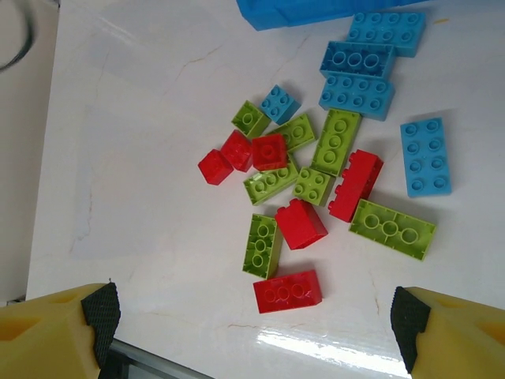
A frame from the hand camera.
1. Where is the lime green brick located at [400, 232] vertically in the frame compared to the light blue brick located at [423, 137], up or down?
Down
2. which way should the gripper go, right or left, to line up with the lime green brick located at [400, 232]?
Right
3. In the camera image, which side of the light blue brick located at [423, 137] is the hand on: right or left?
Left
